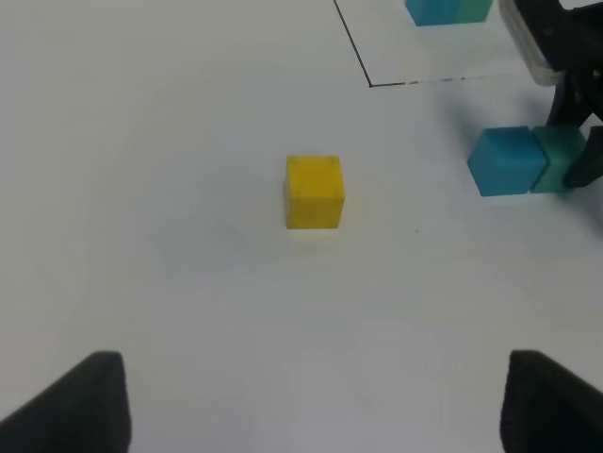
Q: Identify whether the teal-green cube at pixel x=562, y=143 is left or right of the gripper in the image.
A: Right.
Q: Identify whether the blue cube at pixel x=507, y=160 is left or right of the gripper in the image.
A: Right.
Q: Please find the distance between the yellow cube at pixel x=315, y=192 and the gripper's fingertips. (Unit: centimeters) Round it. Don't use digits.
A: Twenty-nine centimetres.
